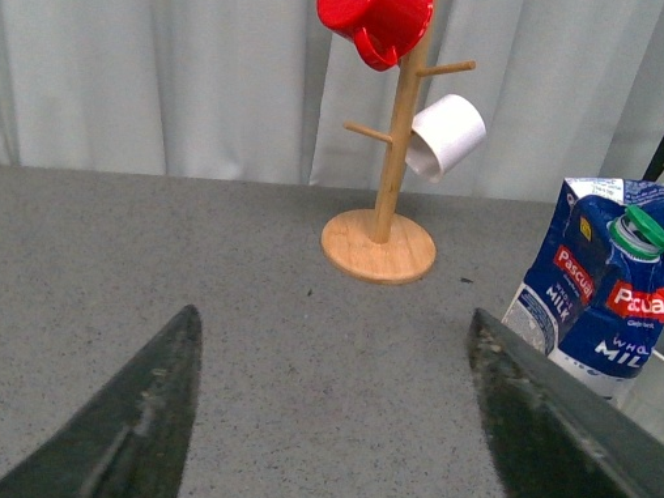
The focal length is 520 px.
[request] Is the cup @ column 375, row 4 left or right of the robot hand?
[reply] That's right.
[request] find the forward offset of the cup @ column 375, row 4 from the fingertips along the gripper's pointing direction
(in mm) A rough figure will do.
[reply] About 349mm along the axis.
